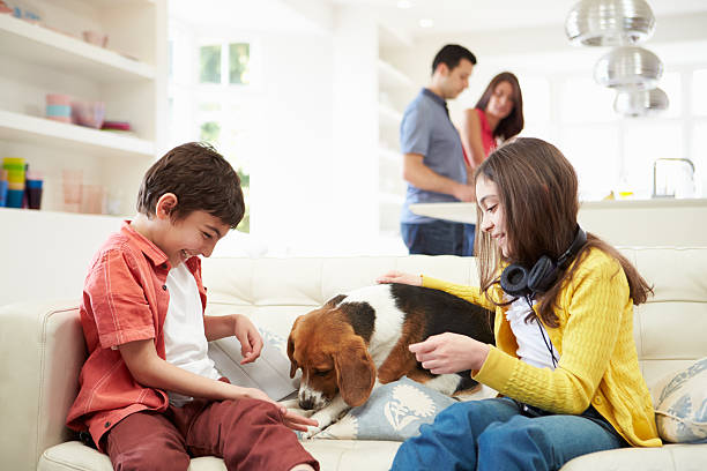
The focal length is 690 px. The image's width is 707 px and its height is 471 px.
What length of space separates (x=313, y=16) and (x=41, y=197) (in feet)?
11.1

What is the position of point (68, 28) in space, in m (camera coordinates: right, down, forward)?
(-1.56, -1.13, 3.75)

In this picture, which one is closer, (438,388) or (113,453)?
(113,453)

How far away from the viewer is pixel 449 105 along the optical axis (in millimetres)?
7441

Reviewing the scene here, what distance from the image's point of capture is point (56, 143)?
349cm

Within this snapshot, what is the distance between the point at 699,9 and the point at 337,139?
3.67 meters

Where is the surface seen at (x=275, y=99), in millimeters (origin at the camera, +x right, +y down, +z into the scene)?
(-702, -1222, 6180)

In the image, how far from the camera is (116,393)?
1.38 metres

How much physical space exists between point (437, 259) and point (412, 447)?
0.79m

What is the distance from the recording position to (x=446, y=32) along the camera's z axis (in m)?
7.34

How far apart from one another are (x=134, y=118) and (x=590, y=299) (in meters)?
3.29

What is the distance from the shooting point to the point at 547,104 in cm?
767

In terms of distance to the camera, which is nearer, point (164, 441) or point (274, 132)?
point (164, 441)

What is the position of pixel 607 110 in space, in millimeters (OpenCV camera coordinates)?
(2760, -1364, 7473)

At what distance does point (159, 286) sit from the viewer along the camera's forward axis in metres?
1.47

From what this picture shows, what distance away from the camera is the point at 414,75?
24.6ft

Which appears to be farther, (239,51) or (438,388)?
(239,51)

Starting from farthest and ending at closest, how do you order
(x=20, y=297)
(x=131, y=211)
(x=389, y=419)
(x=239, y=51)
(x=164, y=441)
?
(x=239, y=51)
(x=131, y=211)
(x=20, y=297)
(x=389, y=419)
(x=164, y=441)

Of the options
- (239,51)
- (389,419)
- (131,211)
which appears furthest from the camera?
(239,51)

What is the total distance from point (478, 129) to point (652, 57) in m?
1.06

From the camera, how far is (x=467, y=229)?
3.28m

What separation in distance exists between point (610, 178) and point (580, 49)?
144cm

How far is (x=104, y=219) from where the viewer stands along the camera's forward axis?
3.62 m
